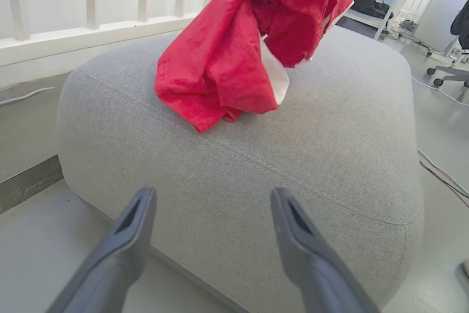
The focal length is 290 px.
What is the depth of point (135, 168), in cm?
39.3
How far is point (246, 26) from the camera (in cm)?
33.2
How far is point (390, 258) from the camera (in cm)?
31.2
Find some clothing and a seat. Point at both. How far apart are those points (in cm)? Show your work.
Clothing: at (226, 65), depth ≈ 32.5 cm
Seat: at (239, 173), depth ≈ 33.9 cm
Offset across the image ≈ 12.2 cm
Depth offset = 33.9 - 32.5 = 1.4 cm
Distance = √(offset across the image² + depth offset²) = √(12.2² + 1.4²) = 12.3 cm
